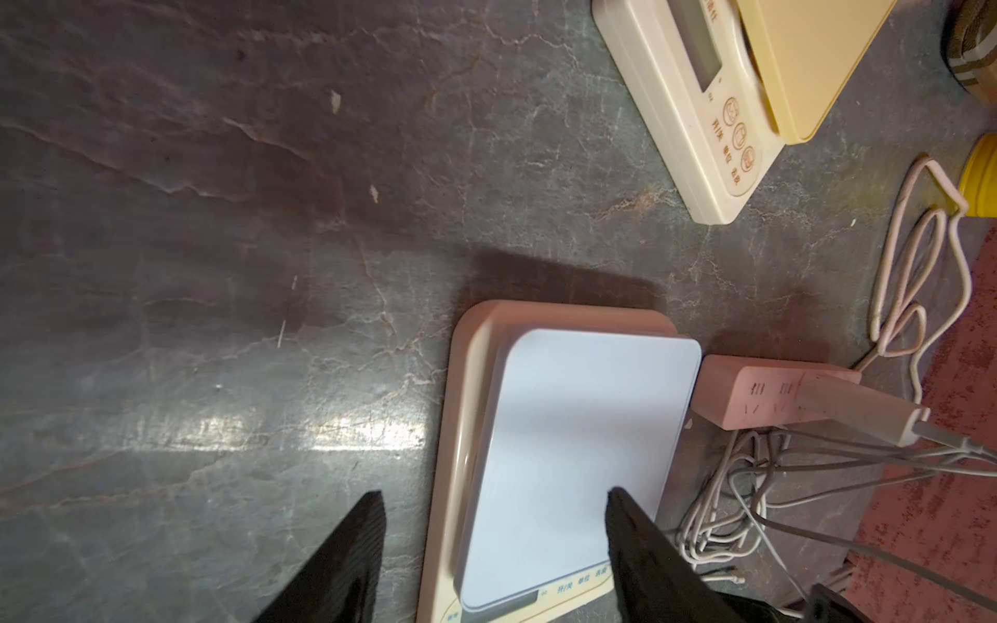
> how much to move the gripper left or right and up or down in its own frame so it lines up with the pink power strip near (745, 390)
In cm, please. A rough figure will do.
right: 17 cm; down: 6 cm
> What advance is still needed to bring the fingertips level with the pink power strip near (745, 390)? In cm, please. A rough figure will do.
13 cm
